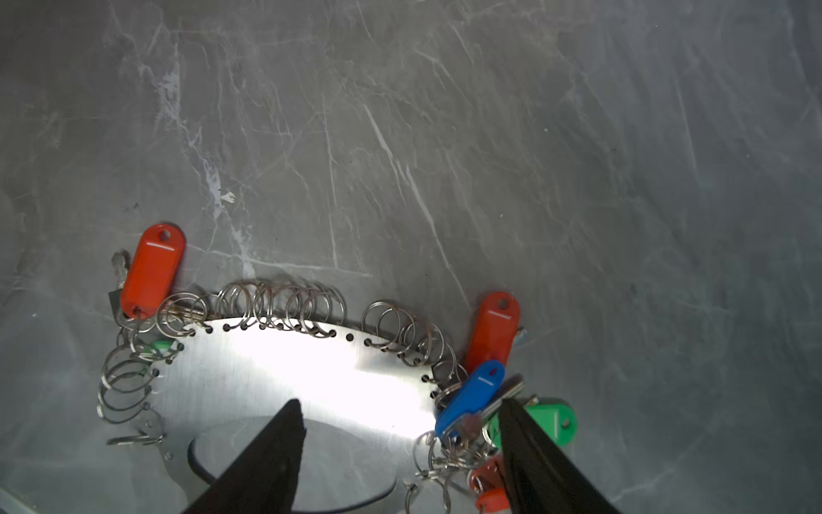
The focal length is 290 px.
[request] To crop the separate orange-tagged key seen at column 155, row 263 out of the photo while keeping the green-tagged key seen at column 555, row 416, which edge should you trim from: top or bottom?
(a) bottom
(b) top
[reply] b
[request] Sweeping a sheet leftward across the whole view, which ends up covered first: the separate orange-tagged key seen at column 155, row 263 or the green-tagged key seen at column 555, row 416?
(a) the separate orange-tagged key
(b) the green-tagged key
[reply] b
[request] Which of the separate orange-tagged key seen at column 155, row 263 or the green-tagged key seen at column 555, row 416 would a right-to-left scan of the image pass over first?
(a) the separate orange-tagged key
(b) the green-tagged key
[reply] b
